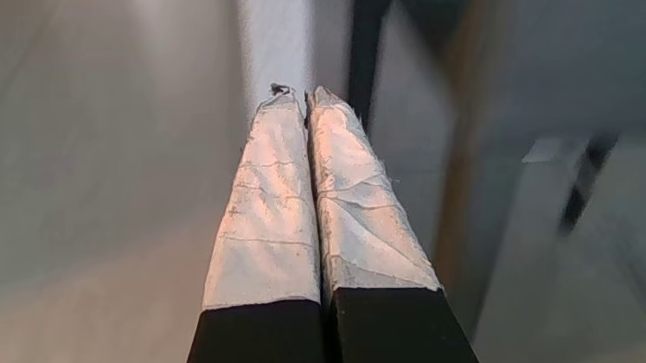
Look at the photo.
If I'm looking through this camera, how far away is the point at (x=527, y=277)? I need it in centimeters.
about 96.8 cm
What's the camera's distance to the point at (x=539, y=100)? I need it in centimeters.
about 32.2 cm
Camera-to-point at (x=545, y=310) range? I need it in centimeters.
about 92.1 cm
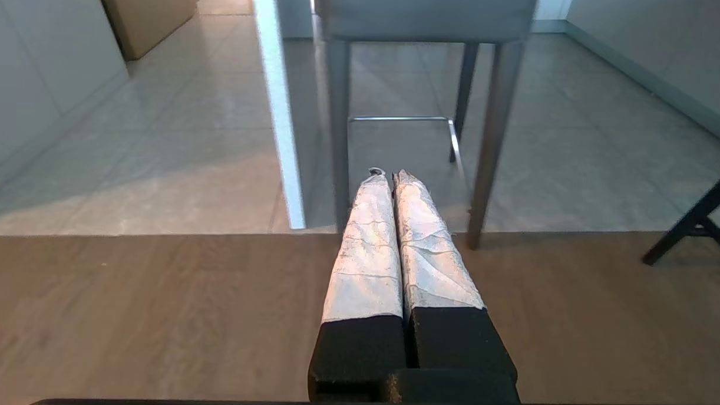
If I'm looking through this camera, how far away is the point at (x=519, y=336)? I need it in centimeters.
about 83.0 cm
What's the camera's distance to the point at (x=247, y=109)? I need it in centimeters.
about 167.8 cm
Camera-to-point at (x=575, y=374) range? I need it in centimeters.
about 76.5 cm
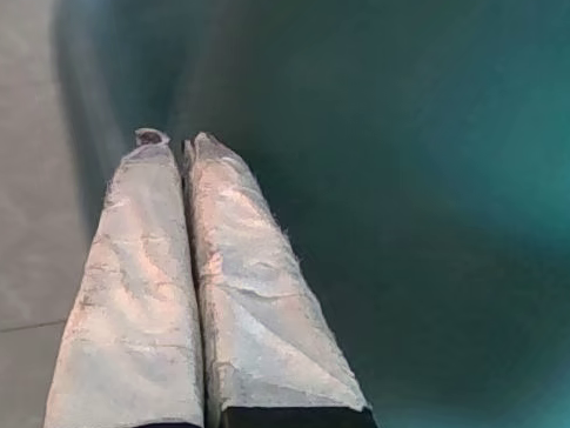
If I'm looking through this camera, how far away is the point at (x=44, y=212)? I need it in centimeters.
about 115.0 cm
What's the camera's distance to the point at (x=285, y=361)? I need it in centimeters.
about 8.9 cm
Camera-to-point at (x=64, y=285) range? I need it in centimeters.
about 104.6 cm
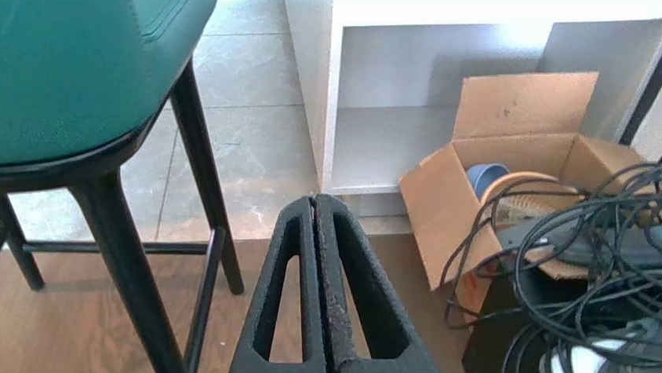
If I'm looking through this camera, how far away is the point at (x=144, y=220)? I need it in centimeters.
about 109.9 cm
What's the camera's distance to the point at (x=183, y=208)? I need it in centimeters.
about 114.2 cm
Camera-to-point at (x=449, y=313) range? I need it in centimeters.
about 94.3 cm
